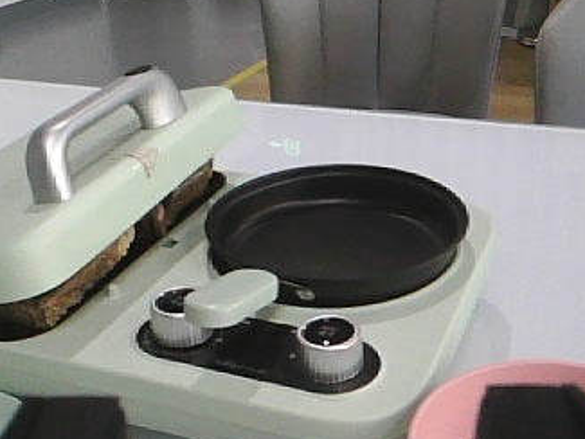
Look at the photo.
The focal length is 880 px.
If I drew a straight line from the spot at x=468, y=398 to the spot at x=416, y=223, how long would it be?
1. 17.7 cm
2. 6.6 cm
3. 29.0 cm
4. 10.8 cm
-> 1
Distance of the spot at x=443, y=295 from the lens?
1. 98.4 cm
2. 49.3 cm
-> 2
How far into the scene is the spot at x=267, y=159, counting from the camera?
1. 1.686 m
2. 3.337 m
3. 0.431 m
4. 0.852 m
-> 4
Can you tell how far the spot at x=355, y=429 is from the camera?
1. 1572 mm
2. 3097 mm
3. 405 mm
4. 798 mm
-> 3
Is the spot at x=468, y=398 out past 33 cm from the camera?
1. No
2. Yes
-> 2
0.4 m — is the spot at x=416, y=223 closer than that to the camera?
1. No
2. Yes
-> 1
